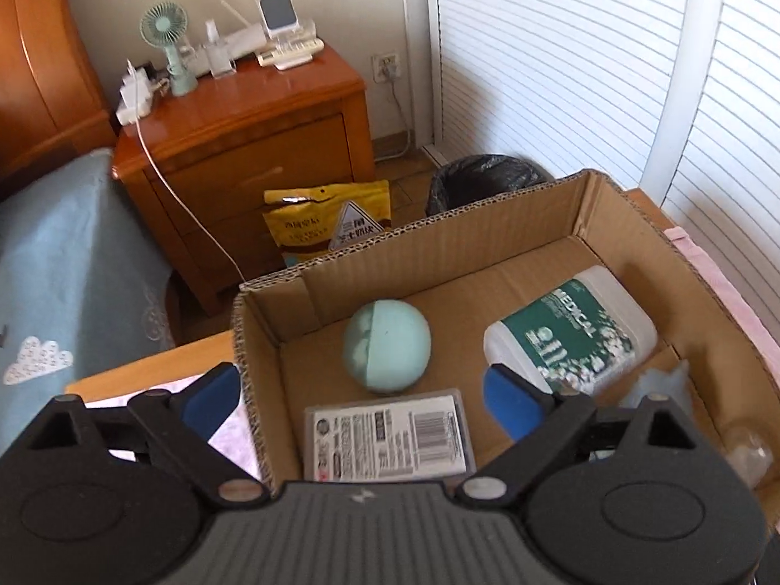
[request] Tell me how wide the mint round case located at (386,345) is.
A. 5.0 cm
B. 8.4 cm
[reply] A. 5.0 cm
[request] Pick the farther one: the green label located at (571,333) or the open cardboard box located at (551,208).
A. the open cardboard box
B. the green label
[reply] A. the open cardboard box
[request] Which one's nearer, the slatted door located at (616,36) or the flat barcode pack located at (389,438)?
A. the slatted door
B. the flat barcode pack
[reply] B. the flat barcode pack
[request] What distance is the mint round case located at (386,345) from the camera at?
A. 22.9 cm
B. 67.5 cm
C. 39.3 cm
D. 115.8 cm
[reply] A. 22.9 cm
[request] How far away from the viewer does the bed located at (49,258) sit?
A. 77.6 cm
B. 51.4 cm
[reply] B. 51.4 cm
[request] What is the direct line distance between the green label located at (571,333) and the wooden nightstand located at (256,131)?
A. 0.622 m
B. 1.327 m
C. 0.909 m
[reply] A. 0.622 m
